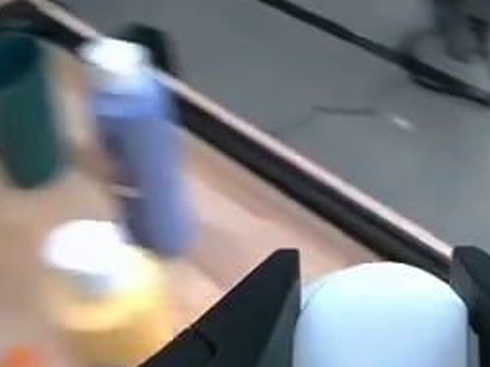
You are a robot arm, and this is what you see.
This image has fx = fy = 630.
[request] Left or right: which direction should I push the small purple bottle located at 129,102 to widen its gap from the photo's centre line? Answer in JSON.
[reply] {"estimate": "left"}
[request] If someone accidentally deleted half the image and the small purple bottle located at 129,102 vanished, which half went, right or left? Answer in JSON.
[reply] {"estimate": "left"}
